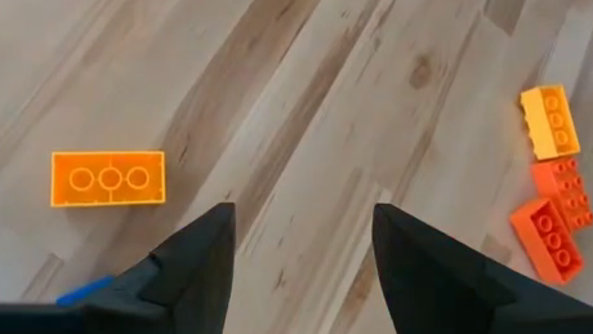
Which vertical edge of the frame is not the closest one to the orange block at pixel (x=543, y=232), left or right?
left
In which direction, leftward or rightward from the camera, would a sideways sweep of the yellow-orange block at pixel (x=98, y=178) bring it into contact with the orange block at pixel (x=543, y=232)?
rightward
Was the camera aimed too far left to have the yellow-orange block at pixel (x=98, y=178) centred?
no
